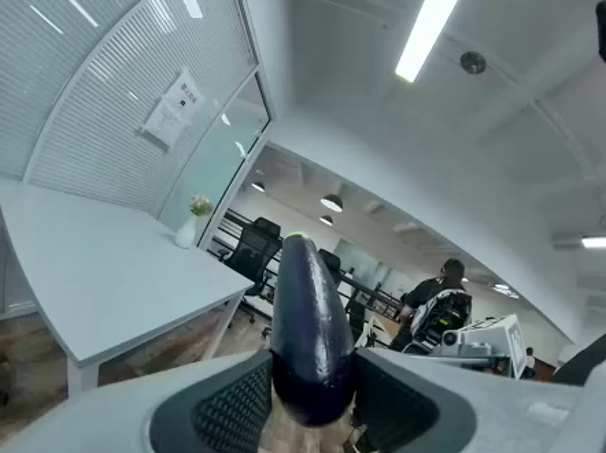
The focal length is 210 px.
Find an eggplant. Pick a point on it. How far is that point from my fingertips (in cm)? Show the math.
Where the fingertips would meet: pixel (332, 343), depth ~ 11.0 cm
Eggplant: pixel (310, 323), depth ~ 10.1 cm
Forward = object depth - fingertip depth = 10.1 - 11.0 = -0.9 cm
Right of the fingertips ~ -1.2 cm
Down from the fingertips ~ -1.5 cm
Total distance = sqrt(forward**2 + right**2 + down**2) = sqrt((-0.9)**2 + (-1.2)**2 + (-1.5)**2) = 2.1 cm
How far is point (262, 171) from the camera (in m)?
4.945
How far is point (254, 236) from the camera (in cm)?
257.7
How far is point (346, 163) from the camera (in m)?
2.800
